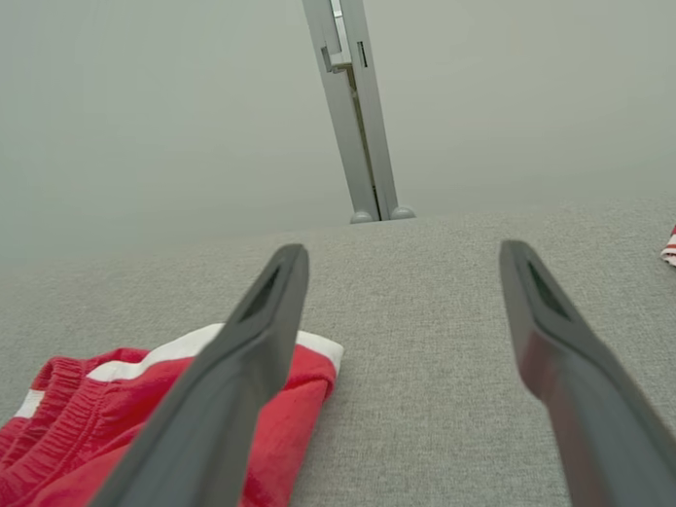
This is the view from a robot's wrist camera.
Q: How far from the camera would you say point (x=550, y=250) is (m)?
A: Its depth is about 0.356 m.
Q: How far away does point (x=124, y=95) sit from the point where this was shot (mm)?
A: It's 778 mm away.
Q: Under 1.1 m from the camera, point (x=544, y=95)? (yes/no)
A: Yes
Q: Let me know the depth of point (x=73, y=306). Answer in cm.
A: Maybe 45.0 cm.
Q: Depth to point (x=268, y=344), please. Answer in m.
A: 0.086 m.
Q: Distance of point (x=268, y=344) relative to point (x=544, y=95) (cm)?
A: Roughly 67.1 cm in a straight line.
